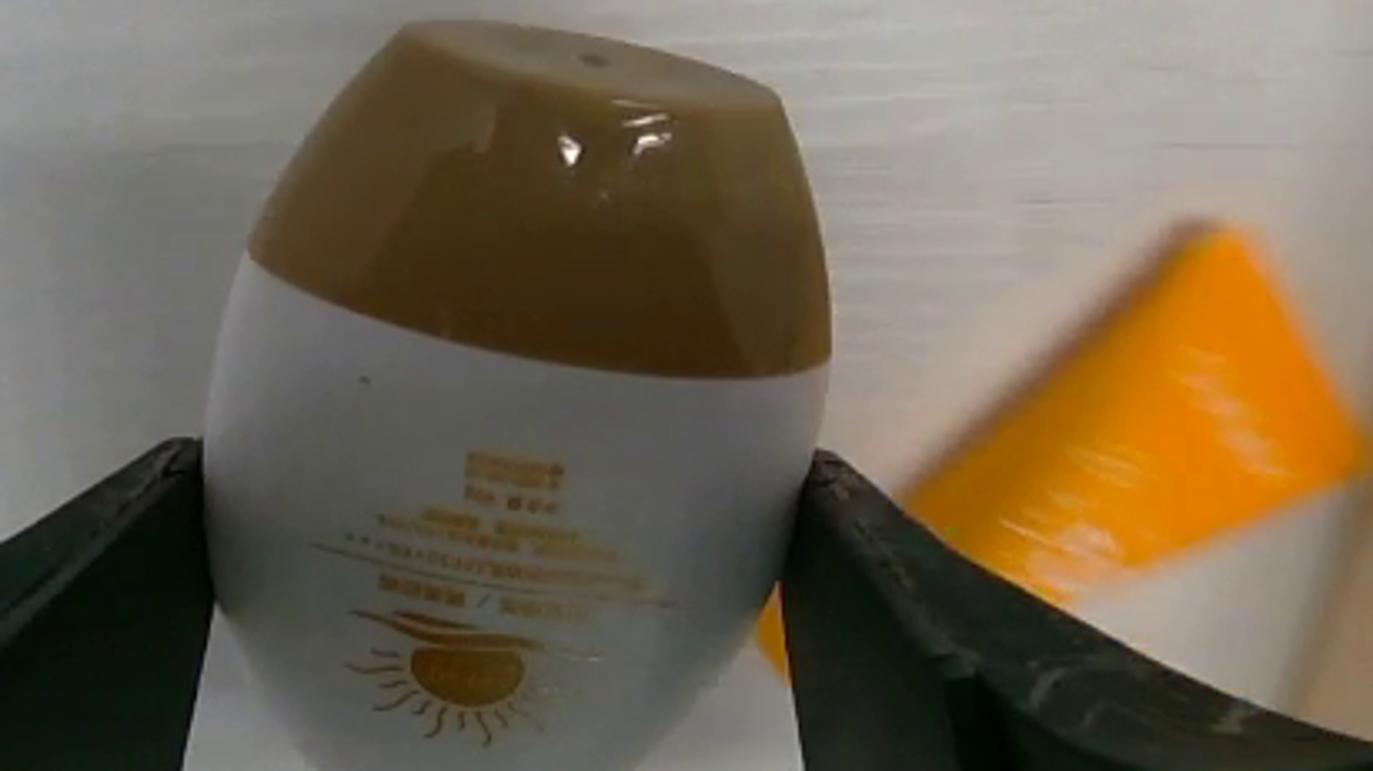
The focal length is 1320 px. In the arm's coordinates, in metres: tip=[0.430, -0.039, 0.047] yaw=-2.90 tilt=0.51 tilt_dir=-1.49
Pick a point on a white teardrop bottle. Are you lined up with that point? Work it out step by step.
White teardrop bottle: at (502, 482)
Spot straight below the gripper: (499, 473)
Gap right in the image ≈ 0.000 m
Gap up in the image ≈ 0.016 m
Image right, in the arm's axes = (cos(yaw), sin(yaw)) = (cos(-2.90), sin(-2.90)) = (-0.971, -0.239)
Image up, in the arm's axes = (-sin(yaw), cos(yaw)) = (0.239, -0.971)
Move = gap right × image right + gap up × image up = 0.000 × (-0.971, -0.239) + 0.016 × (0.239, -0.971) = (0.004, -0.016) m
New position = tip + move = (0.430, -0.039) + (0.004, -0.016) = (0.434, -0.055) m
Length of the move = √(0.004² + (-0.016)²) = 0.016 m
Lined up (within 0.02 m)? 0.016 < 0.02, so yes
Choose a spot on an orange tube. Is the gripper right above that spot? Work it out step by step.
Orange tube: at (1154, 435)
Spot straight below the gripper: (499, 473)
Gap right in the image ≈ 0.090 m
Gap up in the image ≈ -0.009 m (as if seen from straight overhead; perspective puts the point's pixel above the landing spot)
Image right, in the arm's axes = (cos(yaw), sin(yaw)) = (cos(-2.90), sin(-2.90)) = (-0.971, -0.239)
Image up, in the arm's axes = (-sin(yaw), cos(yaw)) = (0.239, -0.971)
Move = gap right × image right + gap up × image up = 0.090 × (-0.971, -0.239) + (-0.009) × (0.239, -0.971) = (-0.090, -0.013) m
New position = tip + move = (0.430, -0.039) + (-0.090, -0.013) = (0.340, -0.052) m
Length of the move = √((-0.090)² + (-0.013)²) = 0.091 m
Lined up (within 0.02 m)? 0.091 ≥ 0.02, so no
